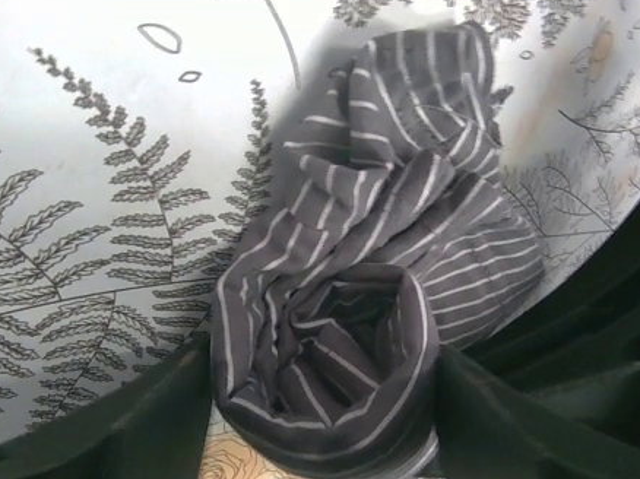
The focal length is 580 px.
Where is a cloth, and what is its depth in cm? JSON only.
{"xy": [396, 251], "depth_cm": 14.7}
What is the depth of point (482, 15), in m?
0.153
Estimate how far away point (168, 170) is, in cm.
12.1
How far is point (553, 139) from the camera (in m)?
0.201
